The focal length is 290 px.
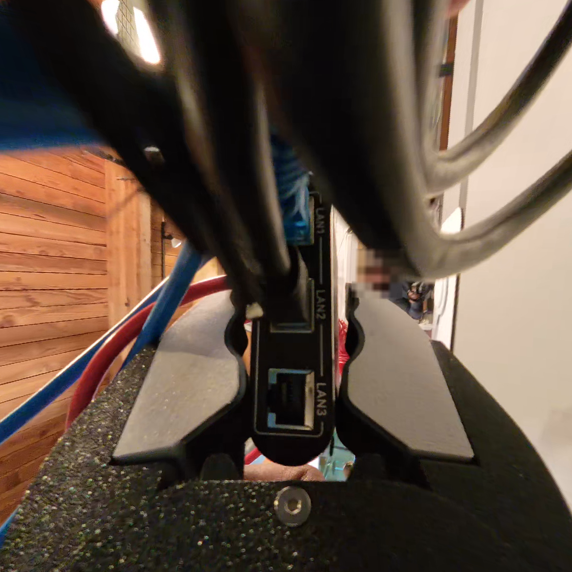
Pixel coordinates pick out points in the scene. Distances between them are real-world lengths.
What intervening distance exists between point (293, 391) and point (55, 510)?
0.056 meters

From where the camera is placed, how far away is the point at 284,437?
83mm

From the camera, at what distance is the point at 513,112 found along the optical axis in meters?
0.065

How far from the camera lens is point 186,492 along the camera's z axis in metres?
0.049

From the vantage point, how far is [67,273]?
2.439 metres

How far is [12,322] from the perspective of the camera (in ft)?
6.848

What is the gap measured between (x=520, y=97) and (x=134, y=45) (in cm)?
59.1

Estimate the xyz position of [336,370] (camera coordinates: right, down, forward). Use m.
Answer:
(0.016, 0.027, 0.091)

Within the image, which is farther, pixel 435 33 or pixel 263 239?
pixel 263 239

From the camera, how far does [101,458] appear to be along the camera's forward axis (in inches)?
2.32

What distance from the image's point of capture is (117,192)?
2734mm

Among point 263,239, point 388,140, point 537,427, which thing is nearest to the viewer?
point 388,140

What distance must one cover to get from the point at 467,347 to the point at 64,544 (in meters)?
0.363

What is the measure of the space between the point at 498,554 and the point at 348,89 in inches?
2.65

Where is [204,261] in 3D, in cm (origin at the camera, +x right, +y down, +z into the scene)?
(-2.4, -0.7, 8.9)

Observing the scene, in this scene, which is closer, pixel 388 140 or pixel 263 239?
pixel 388 140

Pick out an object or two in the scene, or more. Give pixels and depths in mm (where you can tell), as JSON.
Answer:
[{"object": "lowest port", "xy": [289, 399], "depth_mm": 84}, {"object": "blue plug", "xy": [293, 203], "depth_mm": 74}, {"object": "black switch", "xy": [289, 444], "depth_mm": 83}, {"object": "black cord", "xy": [286, 289]}, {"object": "wooden wall", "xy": [22, 259], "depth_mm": 2155}]

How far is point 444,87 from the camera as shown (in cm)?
67.1
